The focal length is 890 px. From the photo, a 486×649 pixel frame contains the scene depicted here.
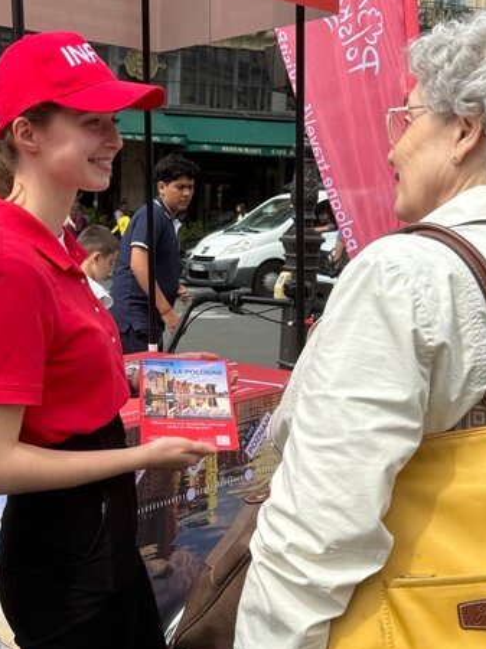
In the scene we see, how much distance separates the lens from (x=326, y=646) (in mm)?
1291

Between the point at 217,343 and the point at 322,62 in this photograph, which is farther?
the point at 217,343

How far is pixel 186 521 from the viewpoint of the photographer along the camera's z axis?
2.53m

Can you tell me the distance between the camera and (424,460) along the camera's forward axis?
50.5 inches

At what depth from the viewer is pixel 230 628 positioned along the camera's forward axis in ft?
6.62

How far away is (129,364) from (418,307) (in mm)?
1899

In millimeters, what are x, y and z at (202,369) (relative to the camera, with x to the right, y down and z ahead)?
(-105, 116, 2267)

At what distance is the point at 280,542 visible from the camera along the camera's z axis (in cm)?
129

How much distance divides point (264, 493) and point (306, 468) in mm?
1413

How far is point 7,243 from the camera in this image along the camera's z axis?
5.08 ft

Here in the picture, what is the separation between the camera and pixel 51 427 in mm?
1613

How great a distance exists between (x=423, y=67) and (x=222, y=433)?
1069 millimetres

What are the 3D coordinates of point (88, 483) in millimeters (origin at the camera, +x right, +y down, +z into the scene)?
(-289, 298, 1643)

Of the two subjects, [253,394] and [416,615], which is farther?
[253,394]

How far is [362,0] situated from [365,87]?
43 centimetres

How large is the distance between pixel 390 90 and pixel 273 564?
12.3ft

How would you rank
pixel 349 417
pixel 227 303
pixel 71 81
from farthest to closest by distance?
pixel 227 303 > pixel 71 81 > pixel 349 417

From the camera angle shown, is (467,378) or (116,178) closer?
(467,378)

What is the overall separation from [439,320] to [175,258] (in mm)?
4258

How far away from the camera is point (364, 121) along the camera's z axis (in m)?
4.76

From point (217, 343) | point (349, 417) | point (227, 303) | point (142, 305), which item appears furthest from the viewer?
point (217, 343)

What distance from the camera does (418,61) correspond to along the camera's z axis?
150 centimetres

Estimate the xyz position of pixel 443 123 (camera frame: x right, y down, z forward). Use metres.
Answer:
(0.32, -0.33, 1.48)
